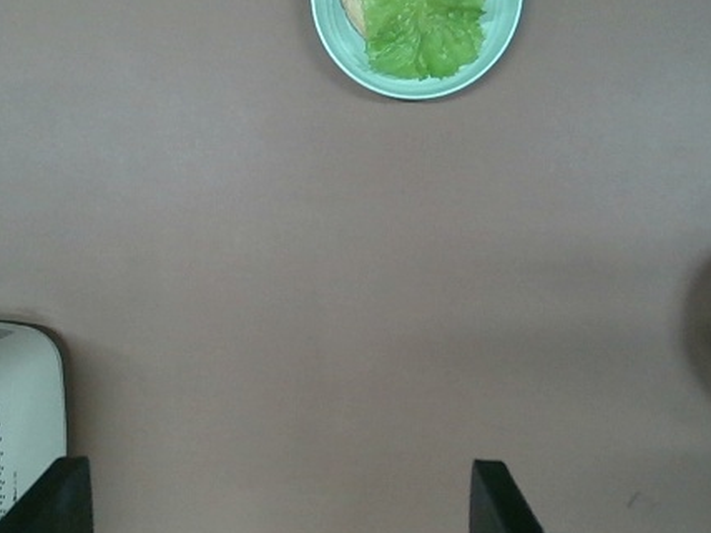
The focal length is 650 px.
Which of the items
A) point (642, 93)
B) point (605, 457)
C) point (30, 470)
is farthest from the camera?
point (605, 457)

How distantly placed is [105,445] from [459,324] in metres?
0.397

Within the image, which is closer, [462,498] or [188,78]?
[188,78]

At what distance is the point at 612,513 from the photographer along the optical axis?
2.266 ft

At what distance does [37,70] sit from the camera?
2.060 feet

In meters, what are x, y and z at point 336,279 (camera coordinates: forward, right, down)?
(0.656, -0.020, 0.013)

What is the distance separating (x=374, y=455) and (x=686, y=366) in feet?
1.089

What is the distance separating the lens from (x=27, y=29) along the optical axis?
2.043ft

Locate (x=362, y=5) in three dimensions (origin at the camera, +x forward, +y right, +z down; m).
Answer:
(0.601, 0.007, -0.245)

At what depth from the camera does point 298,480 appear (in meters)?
0.684

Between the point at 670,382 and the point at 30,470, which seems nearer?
the point at 30,470

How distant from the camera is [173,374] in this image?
66.8 centimetres

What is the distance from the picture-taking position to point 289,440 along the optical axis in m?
0.678

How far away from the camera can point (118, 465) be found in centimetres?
68.1

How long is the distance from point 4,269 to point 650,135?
67.0cm

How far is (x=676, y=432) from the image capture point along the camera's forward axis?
68.0 centimetres

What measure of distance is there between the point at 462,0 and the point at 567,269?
0.922 ft

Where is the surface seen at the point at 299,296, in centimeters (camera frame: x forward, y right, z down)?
(65.8, -5.7, 3.0)

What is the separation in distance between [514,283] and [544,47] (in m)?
0.233

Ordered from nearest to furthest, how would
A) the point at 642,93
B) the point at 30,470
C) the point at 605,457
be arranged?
the point at 30,470
the point at 642,93
the point at 605,457

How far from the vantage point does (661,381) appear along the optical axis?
26.51 inches

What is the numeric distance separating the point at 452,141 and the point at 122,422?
0.451 meters

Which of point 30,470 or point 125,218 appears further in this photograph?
point 125,218
